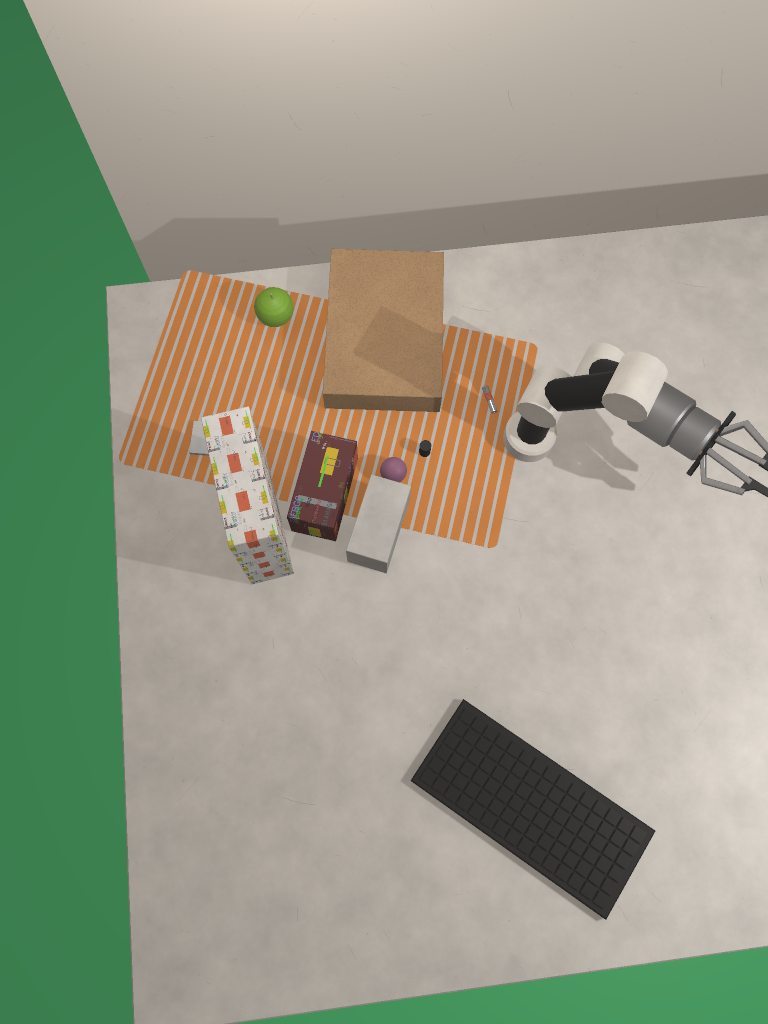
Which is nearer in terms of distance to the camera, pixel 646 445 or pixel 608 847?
pixel 608 847

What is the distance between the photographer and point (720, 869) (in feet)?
3.787

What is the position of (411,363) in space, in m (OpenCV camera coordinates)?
(0.041, -0.221, 1.312)

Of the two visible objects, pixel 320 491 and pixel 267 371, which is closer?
pixel 320 491

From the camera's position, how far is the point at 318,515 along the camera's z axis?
1.222 metres

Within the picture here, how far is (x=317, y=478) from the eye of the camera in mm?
1238

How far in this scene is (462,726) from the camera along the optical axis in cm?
119.1

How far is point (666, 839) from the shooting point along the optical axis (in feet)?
3.822

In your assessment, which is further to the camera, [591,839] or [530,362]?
[530,362]

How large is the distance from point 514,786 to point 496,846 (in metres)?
0.081

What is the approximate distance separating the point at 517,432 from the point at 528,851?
0.579 metres

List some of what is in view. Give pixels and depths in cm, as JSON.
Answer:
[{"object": "keyboard", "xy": [534, 808], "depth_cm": 116.0}, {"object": "ball", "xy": [393, 469], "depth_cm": 127.7}]

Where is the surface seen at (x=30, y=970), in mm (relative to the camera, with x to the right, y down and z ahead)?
(-749, 971, 1865)

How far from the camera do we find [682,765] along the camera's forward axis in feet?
3.915

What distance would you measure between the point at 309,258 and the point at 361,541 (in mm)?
852

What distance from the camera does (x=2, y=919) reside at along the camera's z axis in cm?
189.4

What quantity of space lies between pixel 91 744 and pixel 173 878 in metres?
0.943

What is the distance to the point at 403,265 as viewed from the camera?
1363mm
